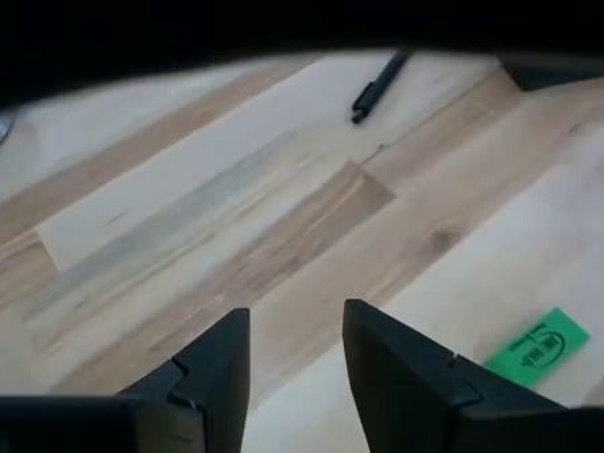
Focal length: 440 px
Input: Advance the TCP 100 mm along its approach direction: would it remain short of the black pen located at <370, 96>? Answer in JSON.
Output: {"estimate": true}
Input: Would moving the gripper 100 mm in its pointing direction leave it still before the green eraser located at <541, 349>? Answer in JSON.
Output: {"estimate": false}
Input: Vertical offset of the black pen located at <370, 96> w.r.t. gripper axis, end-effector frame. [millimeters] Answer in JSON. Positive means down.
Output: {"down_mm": -50}
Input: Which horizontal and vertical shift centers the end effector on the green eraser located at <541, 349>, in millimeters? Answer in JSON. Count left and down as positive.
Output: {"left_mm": -118, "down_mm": 57}
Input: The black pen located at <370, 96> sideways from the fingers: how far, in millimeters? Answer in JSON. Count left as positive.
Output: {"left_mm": -65}
